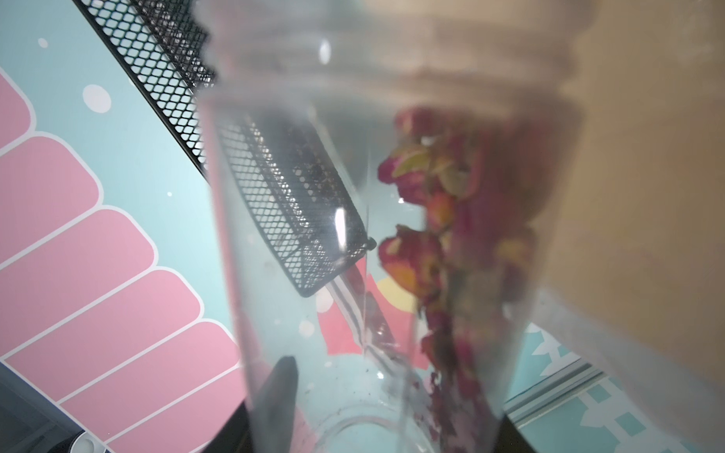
- distance camera pixel 93,295
- 0.413 m
- What's the depth to pixel 532,343?
- 0.520 m
- Pick the nearer of pixel 618,431 and pixel 77,198.
- Pixel 77,198
- Which is closest to the camera between pixel 93,186 and pixel 236,393?
- Pixel 93,186
- How far from the camera would you say pixel 96,411 is?
- 0.473 m
